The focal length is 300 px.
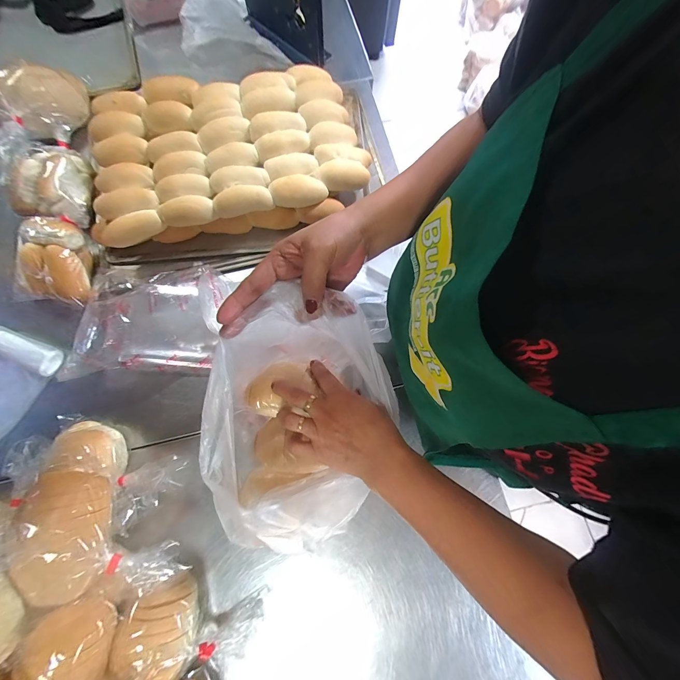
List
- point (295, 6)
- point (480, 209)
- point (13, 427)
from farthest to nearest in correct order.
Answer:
point (295, 6), point (13, 427), point (480, 209)

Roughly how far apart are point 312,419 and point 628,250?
0.28m

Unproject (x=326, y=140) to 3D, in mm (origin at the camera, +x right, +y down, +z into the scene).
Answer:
(-22, -325, 495)

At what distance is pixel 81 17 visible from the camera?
1.996 ft

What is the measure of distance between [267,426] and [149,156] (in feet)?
1.52

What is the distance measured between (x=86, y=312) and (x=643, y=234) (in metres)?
0.60

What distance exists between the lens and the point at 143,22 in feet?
2.02

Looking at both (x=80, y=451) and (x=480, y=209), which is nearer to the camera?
(x=480, y=209)

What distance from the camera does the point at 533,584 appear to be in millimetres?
219

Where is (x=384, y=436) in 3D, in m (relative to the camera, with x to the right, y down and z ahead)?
(0.045, 0.096, 0.302)

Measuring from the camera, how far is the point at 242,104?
0.49m

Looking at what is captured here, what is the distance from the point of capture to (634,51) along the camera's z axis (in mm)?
140

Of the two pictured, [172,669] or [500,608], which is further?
[172,669]

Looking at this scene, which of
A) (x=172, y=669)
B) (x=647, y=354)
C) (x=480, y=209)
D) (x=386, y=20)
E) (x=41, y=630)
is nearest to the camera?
(x=647, y=354)

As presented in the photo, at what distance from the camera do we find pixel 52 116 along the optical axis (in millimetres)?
518

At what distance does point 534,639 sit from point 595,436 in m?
0.16

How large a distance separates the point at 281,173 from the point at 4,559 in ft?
1.80

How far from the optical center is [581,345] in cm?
15.9

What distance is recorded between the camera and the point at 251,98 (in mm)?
495

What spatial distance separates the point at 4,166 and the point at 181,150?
303 mm

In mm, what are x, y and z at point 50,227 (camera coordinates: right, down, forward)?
(-425, -165, 446)

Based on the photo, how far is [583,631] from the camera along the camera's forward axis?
197 mm

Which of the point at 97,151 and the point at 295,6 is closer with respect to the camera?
the point at 97,151
